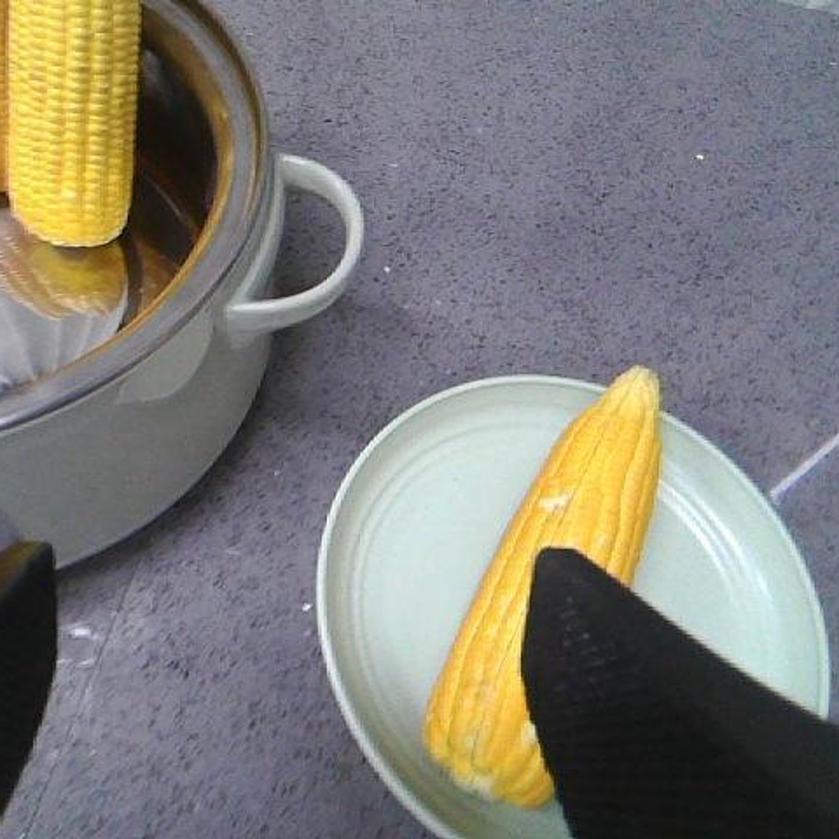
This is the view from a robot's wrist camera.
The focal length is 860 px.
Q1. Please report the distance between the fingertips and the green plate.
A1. Distance is 26.3 cm.

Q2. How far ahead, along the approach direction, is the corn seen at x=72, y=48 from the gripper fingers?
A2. That'd be 23.5 cm.

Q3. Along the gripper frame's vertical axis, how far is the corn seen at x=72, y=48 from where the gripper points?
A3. Go 7.4 cm up.

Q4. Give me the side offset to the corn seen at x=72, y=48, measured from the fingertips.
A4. Roughly 8.0 cm to the left.

